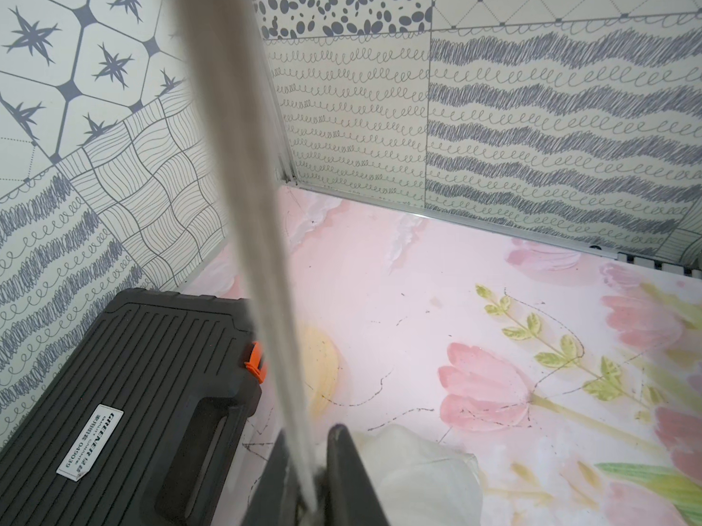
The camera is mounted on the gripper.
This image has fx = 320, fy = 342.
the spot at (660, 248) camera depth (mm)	546
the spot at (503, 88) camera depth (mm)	480
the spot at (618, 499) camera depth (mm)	331
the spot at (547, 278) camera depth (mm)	496
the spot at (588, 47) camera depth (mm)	414
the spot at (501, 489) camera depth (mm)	341
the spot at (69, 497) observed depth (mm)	292
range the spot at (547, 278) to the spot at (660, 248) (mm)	197
